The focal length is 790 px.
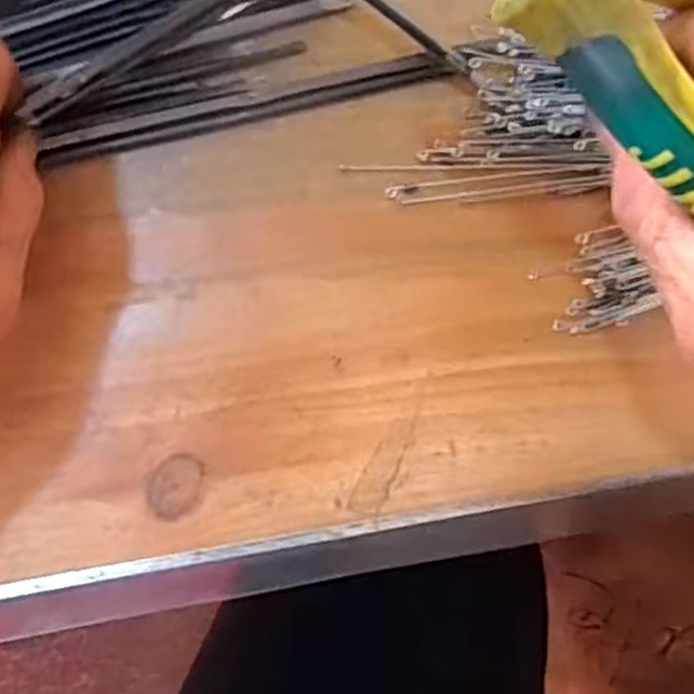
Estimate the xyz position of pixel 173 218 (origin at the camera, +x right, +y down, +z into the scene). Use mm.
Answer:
(-56, -41, 252)

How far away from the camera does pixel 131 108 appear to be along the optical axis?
0.815 ft

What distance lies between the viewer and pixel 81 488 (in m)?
0.243

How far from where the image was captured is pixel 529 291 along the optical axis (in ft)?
0.876

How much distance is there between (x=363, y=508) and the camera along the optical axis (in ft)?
0.838

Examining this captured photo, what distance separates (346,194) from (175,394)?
0.279 ft

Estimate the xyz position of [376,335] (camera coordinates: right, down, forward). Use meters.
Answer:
(0.009, -0.004, 0.260)

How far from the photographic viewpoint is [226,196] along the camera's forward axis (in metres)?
0.255

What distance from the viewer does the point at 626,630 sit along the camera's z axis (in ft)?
1.778

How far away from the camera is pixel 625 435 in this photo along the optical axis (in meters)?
0.270

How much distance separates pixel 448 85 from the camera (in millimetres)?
267

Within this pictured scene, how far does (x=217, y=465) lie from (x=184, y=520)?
0.020m

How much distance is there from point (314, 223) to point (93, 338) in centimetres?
7.9

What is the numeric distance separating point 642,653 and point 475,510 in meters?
0.342

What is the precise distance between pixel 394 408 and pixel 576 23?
0.467ft

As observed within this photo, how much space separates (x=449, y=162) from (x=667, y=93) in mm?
119

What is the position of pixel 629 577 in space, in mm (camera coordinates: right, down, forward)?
(191, 157, 545)

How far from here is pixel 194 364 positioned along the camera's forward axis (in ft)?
0.824
